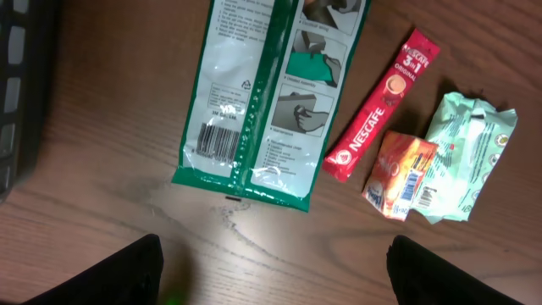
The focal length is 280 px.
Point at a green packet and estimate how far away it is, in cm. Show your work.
Position in the image: (253, 93)
Edge pixels: (196, 75), (337, 106)
Size in the image = sqrt((337 - 196)**2 + (106 - 75)**2) = 144 px
True size ~ 13.1 cm
Distance = focal length * true size / size in the image = 280 * 13.1 / 144 = 25.5 cm
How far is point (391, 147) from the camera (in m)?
0.258
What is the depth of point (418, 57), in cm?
25.4
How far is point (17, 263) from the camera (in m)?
0.289
